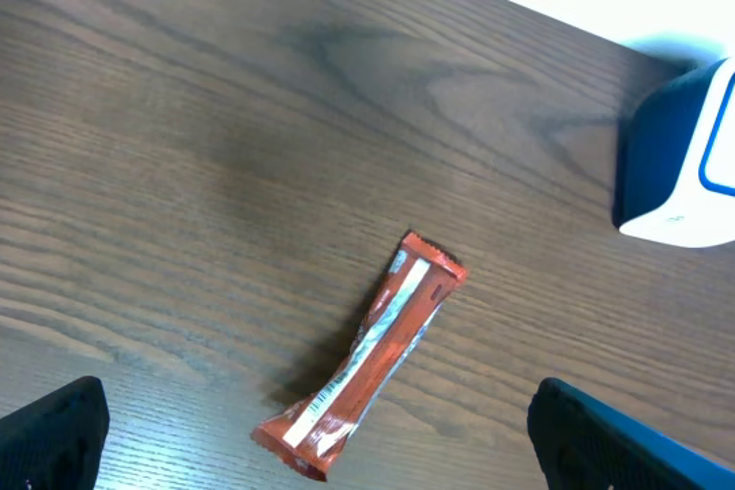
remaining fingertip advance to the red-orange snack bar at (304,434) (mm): 111
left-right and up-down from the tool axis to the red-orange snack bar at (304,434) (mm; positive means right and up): [-7, -139]
